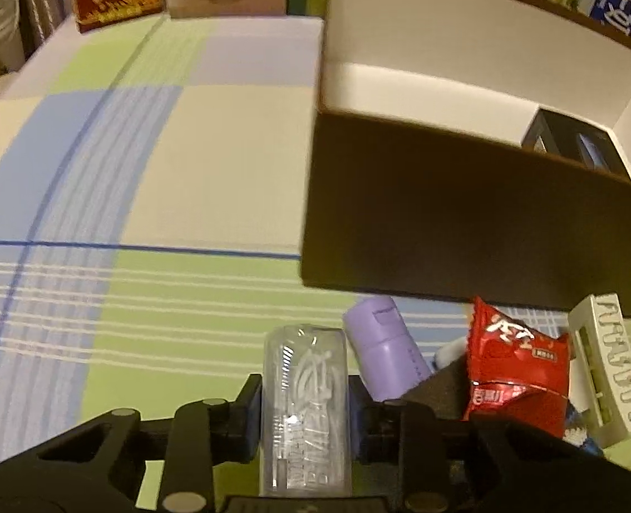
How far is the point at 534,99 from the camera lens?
1.223 ft

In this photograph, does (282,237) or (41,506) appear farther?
(282,237)

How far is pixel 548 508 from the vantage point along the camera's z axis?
0.051m

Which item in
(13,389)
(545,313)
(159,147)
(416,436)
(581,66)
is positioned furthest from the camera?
(581,66)

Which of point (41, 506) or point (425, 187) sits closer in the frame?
point (41, 506)

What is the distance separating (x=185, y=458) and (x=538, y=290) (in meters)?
0.219

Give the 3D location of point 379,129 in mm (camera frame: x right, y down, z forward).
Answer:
(23, -45, 142)

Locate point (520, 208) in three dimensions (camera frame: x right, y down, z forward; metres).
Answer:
(0.090, -0.022, 0.167)

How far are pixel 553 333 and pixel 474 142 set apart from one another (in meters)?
0.163

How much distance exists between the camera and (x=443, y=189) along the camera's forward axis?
164 millimetres

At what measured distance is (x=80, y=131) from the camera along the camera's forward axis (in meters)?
0.296

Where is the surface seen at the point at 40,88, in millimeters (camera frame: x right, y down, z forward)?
(-276, -177, 329)

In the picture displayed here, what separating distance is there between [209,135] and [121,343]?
17.0 cm

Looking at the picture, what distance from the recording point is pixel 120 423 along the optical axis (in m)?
0.084

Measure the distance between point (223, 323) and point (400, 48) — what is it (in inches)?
11.61

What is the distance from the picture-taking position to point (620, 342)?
7.26 inches

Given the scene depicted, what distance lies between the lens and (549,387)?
0.139 meters

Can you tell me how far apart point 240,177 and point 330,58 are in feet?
0.573

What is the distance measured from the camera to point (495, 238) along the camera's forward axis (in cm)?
18.7

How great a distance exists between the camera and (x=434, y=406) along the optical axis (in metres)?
0.159

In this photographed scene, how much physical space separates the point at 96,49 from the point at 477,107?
1.305 ft

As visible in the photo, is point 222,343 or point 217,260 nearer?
point 222,343

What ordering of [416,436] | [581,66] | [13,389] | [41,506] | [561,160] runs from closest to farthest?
[41,506] → [416,436] → [561,160] → [13,389] → [581,66]
